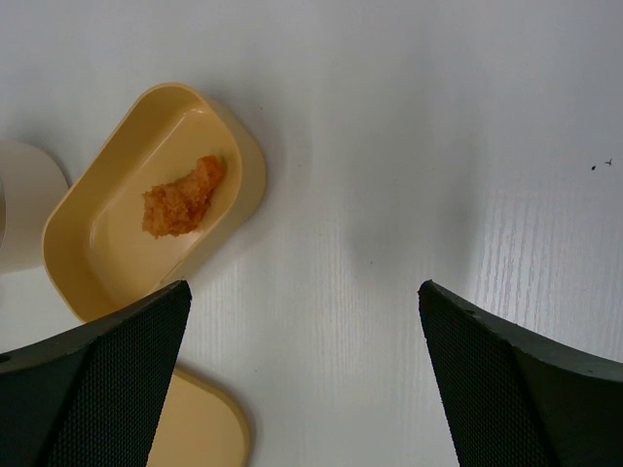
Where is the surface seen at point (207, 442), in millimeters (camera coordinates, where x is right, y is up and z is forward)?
(-81, -162, 297)

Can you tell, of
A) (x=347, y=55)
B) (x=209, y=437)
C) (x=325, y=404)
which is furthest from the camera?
(x=209, y=437)

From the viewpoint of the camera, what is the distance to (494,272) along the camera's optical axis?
0.746ft

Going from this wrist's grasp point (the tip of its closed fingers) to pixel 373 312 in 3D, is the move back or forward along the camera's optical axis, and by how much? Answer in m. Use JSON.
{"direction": "forward", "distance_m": 0.104}

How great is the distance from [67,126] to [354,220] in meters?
0.267

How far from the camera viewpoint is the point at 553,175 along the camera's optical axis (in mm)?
214

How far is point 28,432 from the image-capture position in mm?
64

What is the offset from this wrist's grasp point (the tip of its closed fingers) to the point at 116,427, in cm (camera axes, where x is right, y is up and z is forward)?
(-4.4, -2.7, -5.7)

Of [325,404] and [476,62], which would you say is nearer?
[476,62]

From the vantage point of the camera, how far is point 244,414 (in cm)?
29.2

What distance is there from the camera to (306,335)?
0.271 meters

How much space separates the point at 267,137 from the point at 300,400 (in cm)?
19.0

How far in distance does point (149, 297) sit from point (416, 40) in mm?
213

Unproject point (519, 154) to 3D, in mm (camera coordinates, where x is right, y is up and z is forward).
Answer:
(120, 48, 218)

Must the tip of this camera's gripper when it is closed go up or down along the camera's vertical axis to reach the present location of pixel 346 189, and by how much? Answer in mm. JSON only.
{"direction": "up", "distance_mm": 52}

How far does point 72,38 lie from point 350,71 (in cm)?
24.7

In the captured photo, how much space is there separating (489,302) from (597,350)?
62 mm

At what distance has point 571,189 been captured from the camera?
8.31 inches

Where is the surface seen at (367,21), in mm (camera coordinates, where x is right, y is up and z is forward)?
(36, 136, 240)

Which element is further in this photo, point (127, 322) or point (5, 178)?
point (5, 178)

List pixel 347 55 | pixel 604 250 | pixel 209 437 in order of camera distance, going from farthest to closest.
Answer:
pixel 209 437 → pixel 347 55 → pixel 604 250

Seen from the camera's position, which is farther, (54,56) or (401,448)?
(54,56)

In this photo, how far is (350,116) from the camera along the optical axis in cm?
24.8

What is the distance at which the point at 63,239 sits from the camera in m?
0.303

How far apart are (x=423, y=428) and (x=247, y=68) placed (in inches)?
10.77

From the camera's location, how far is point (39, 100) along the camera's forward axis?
0.337m

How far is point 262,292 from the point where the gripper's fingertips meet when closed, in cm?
13.6
